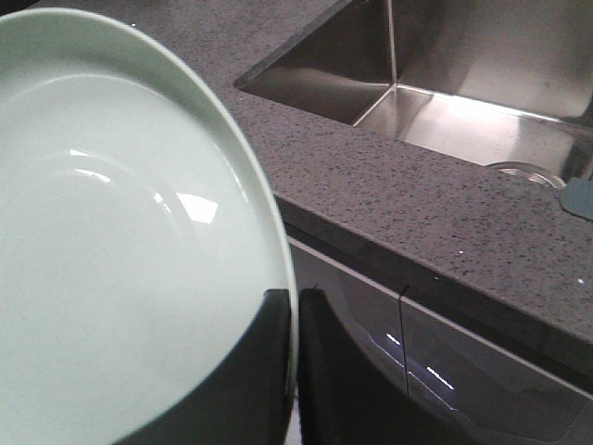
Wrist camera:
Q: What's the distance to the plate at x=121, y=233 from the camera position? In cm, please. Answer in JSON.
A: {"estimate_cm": 15.8}
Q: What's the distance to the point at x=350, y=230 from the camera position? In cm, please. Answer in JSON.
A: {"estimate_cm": 34.9}
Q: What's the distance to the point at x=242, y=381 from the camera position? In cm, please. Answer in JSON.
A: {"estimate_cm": 7.4}
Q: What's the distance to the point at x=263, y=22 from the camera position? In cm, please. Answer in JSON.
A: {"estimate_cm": 64.5}
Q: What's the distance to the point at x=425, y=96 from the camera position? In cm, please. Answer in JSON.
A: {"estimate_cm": 75.0}
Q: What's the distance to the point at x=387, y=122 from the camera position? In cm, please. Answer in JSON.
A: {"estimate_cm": 72.6}
